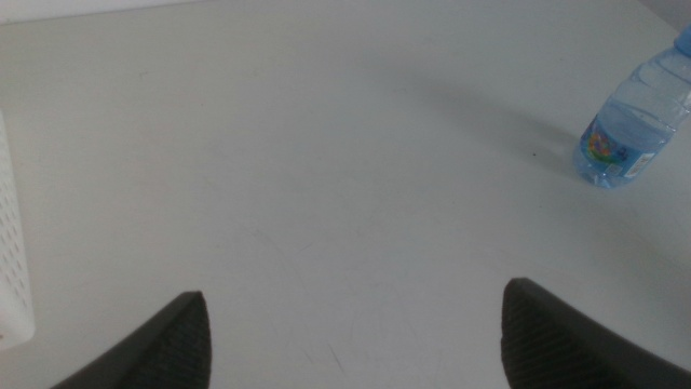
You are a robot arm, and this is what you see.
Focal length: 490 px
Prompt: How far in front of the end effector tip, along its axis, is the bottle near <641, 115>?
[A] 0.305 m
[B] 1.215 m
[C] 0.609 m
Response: A

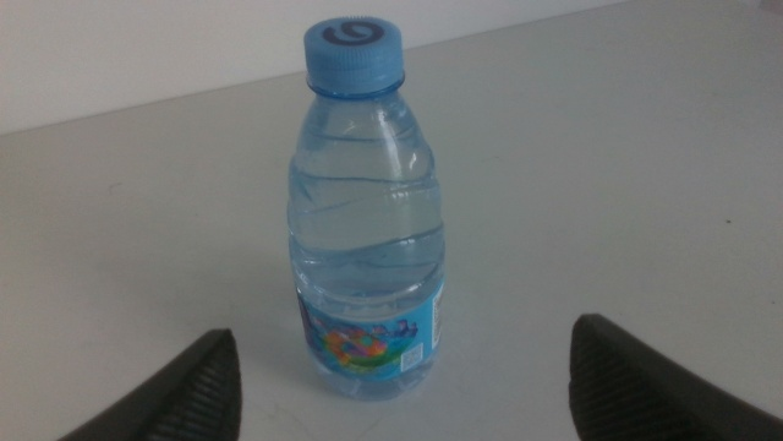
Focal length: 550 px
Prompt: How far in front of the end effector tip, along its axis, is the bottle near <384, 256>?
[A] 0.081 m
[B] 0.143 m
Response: A

